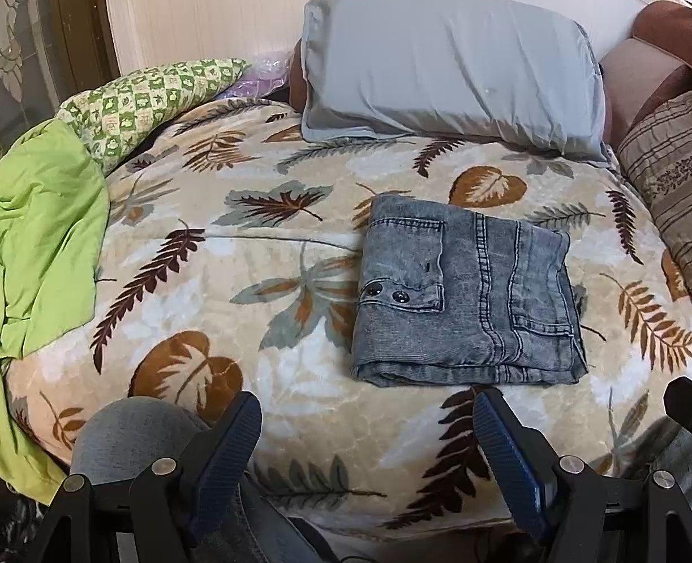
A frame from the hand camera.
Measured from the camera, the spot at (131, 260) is 0.414m away.
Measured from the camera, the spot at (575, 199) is 0.516m away.
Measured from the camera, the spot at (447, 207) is 0.374m away.
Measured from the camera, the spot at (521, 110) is 0.561m away.
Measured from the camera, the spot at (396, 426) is 0.279m away.
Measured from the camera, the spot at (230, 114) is 0.695m away.
